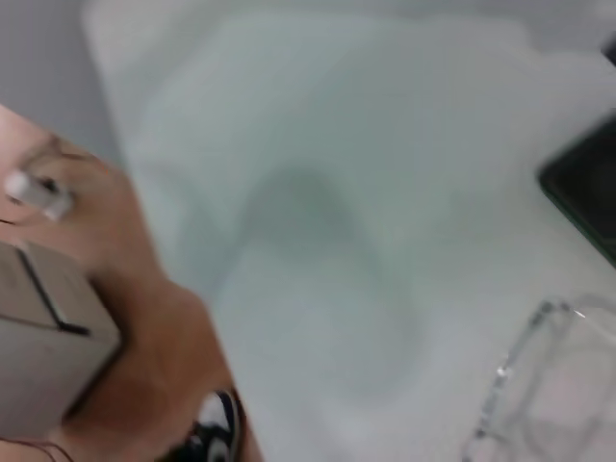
**Question:** How far away does the spot at pixel (159, 282) sit from the point where this was shot (cm)? Digits only.
**Answer:** 155.2

**Question:** So which is further, the spot at pixel (384, 329) or the spot at pixel (399, 52)?
**Answer:** spot at pixel (399, 52)

**Question:** Compare the depth of the spot at pixel (29, 212) and the spot at pixel (47, 410). Which is farther?
**Answer:** spot at pixel (29, 212)

**Question:** What's the depth to the spot at pixel (408, 114) (cm)? Digits only.
**Answer:** 36.2

**Question:** What is the depth value of the spot at pixel (463, 128) (cm)? Digits only.
**Answer:** 34.0

